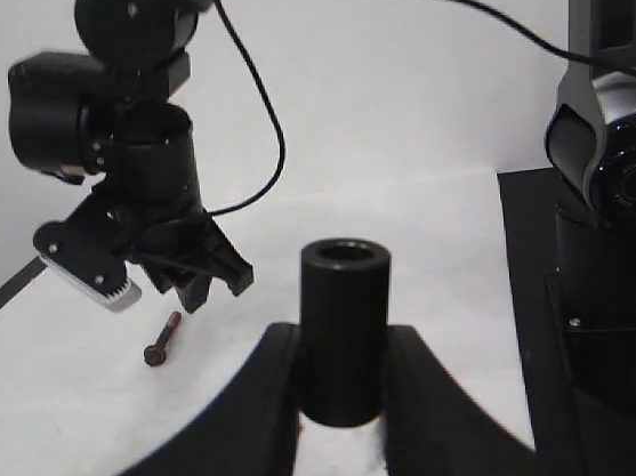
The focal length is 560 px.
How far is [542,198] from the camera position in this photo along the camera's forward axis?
611 mm

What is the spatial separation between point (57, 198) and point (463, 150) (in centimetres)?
56.5

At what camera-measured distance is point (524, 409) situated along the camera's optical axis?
0.378 metres

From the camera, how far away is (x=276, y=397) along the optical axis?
0.291ft

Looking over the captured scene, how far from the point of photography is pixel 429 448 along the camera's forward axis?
76mm

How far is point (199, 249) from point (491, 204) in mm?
356

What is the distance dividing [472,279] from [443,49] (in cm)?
26.5

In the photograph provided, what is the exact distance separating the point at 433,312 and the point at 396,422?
397 mm

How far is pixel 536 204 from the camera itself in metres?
0.602

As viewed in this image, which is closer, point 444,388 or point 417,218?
point 444,388

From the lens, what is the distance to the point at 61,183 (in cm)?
80.9

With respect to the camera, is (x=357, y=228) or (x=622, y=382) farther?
(x=357, y=228)

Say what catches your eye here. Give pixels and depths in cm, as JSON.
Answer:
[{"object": "bolt", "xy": [163, 339], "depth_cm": 53.0}, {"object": "upright black sleeve", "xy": [345, 290], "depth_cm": 10.2}]

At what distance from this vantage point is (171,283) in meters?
0.424

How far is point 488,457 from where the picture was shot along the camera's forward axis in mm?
72

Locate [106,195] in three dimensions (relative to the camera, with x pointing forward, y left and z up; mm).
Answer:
(369, 136, 28)

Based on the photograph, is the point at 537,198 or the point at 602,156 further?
the point at 537,198

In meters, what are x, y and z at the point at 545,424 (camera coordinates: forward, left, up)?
(0.363, -0.145, -0.118)
